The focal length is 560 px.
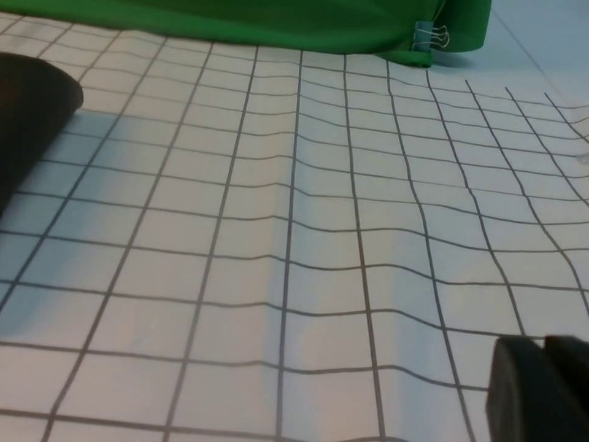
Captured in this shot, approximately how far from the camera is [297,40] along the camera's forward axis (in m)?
0.609

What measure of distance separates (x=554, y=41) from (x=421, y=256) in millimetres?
594

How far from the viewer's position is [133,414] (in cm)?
24.9

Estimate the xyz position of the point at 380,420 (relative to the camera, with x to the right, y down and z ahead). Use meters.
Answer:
(0.040, 0.093, 0.256)

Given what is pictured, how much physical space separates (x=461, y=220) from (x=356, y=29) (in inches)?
11.70

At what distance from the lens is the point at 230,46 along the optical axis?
0.607 metres

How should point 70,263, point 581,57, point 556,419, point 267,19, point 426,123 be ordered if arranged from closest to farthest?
1. point 556,419
2. point 70,263
3. point 426,123
4. point 267,19
5. point 581,57

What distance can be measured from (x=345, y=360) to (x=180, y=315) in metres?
0.090

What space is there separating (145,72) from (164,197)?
0.197m

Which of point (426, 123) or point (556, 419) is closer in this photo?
point (556, 419)

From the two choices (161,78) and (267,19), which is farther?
(267,19)

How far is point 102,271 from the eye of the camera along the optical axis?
31.8 centimetres

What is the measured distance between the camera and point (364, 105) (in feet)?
1.752

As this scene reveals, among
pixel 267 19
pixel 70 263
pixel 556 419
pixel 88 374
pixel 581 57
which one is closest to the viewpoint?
pixel 556 419

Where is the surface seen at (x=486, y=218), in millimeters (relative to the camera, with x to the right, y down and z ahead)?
(143, -2, 404)

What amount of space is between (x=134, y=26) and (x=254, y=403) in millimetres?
470

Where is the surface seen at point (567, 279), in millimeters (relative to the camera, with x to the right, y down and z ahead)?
(180, 39, 356)

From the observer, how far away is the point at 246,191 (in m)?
0.395

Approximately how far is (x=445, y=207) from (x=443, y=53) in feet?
1.132

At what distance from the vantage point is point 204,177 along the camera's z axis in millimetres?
403

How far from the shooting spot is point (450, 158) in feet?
1.546

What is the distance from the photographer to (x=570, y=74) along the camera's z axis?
0.683m

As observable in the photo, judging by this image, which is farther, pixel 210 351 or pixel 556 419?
pixel 210 351
